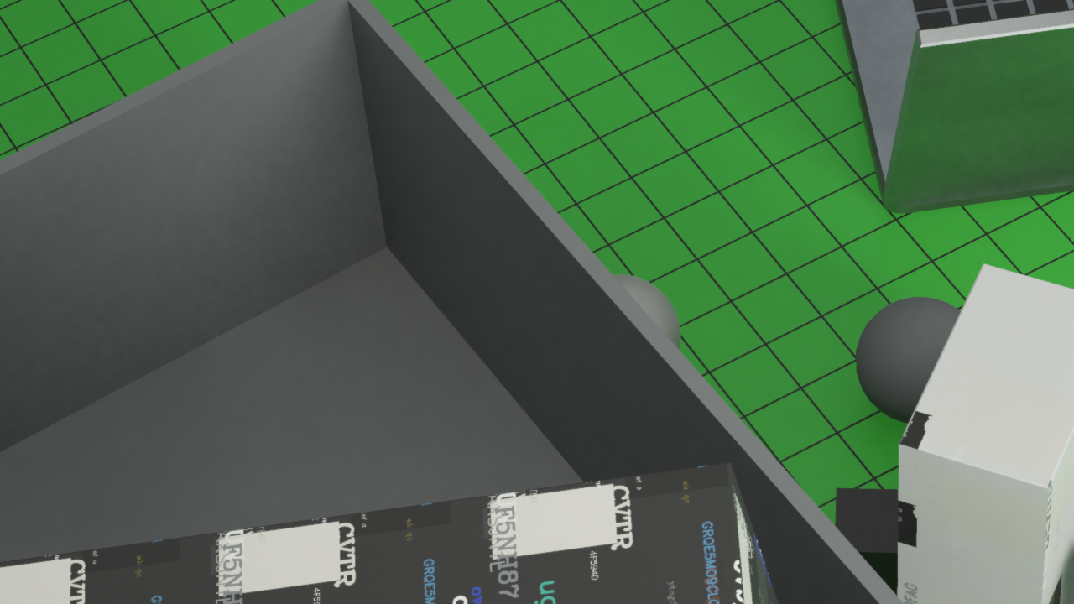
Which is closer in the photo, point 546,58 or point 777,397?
point 777,397

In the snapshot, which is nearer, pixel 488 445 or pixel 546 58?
pixel 488 445

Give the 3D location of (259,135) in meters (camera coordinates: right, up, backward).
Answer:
(-0.123, 0.074, -1.612)

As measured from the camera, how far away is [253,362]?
1.676 m

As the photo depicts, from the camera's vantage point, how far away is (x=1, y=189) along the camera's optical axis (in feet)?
5.057

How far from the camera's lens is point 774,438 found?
5.352ft

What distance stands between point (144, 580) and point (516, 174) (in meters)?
0.323

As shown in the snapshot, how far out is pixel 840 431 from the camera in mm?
1631

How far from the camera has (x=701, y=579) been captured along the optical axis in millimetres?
1215

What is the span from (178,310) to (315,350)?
2.62 inches

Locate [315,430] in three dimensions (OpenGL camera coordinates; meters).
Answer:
(-0.100, -0.058, -1.649)

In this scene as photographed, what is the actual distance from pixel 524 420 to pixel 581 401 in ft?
0.269

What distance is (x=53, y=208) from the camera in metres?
1.568

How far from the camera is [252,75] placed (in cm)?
158.3

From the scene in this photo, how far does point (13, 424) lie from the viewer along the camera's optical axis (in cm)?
164.7

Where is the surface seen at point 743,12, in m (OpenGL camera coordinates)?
(0.102, 0.143, -1.799)

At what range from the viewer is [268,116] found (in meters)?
1.607

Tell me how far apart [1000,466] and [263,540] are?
309 mm

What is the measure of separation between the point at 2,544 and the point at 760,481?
385 millimetres

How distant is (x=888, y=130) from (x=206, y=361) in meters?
0.340
